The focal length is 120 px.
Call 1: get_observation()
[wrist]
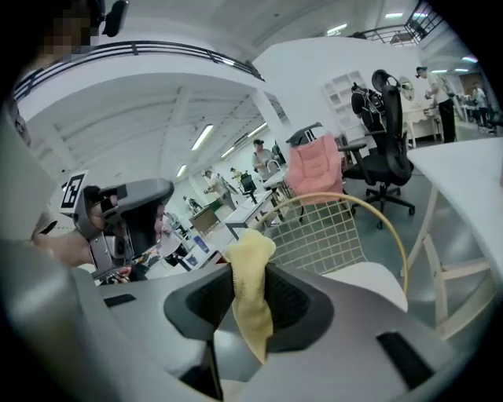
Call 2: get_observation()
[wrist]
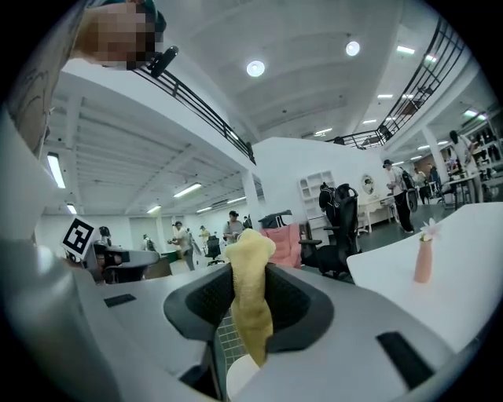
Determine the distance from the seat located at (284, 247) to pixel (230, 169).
2.63 meters
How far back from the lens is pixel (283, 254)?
1.57 meters
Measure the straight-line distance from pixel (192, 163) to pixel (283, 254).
2.63 meters
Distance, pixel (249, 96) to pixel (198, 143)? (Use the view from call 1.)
1.91 meters
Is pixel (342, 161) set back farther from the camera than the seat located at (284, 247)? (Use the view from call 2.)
yes
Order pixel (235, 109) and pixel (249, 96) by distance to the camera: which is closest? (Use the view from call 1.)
pixel (249, 96)
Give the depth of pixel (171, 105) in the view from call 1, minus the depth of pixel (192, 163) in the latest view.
-1.02 meters
